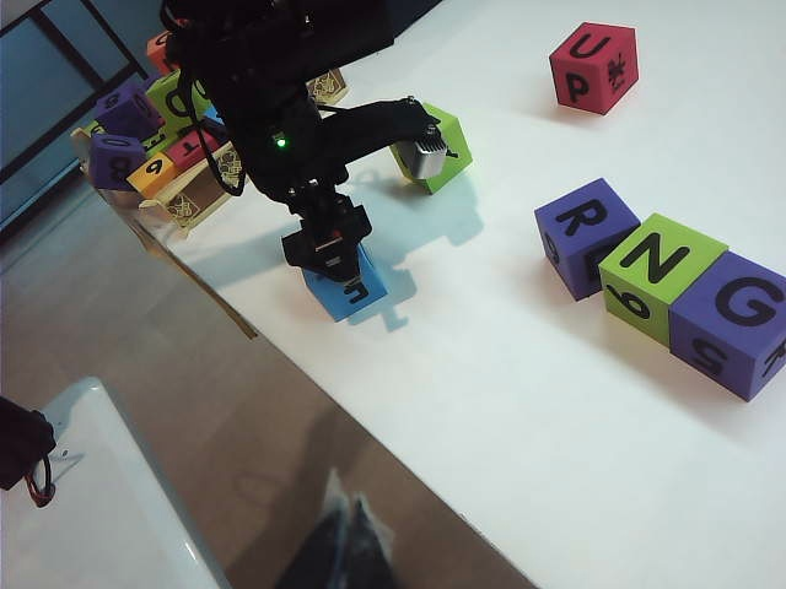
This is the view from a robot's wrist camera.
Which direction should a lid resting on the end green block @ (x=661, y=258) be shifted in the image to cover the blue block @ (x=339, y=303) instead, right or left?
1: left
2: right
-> 1
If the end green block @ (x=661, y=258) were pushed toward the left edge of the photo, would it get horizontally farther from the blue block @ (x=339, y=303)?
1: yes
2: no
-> 2
